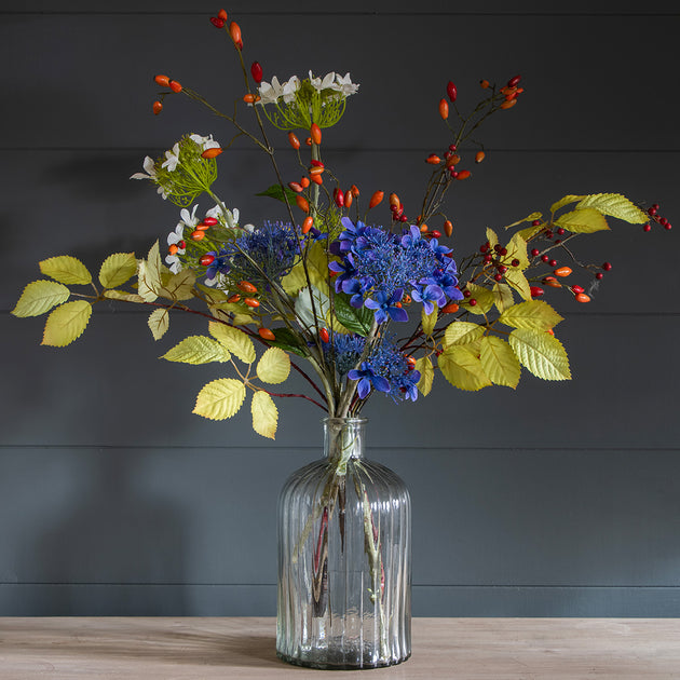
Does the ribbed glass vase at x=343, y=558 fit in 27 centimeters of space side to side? yes
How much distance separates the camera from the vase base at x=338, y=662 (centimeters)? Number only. 108.4
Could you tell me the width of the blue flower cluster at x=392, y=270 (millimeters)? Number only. 132
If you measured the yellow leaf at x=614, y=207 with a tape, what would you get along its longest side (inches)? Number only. 2.8
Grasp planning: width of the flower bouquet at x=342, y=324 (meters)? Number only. 0.678
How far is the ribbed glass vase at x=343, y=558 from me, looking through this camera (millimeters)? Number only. 1092
